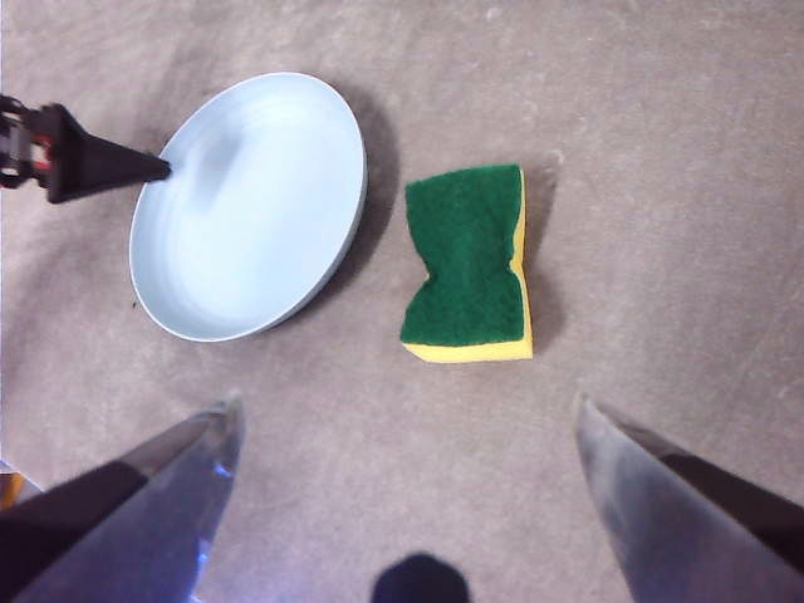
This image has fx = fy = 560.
### How far away is the plate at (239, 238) from the hand's fingertips?
The plate lies roughly 31.5 cm from the fingertips.

### Relative to my fingertips, how far to the side is the sponge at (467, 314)?
Measured left/right from the fingertips, the sponge sits 2.9 cm to the right.

### Quick check: fingertips to the sponge, along the approach axis, how far?
Moving straight along its axis, the tool tip reaches the level of the sponge after 14.8 cm.

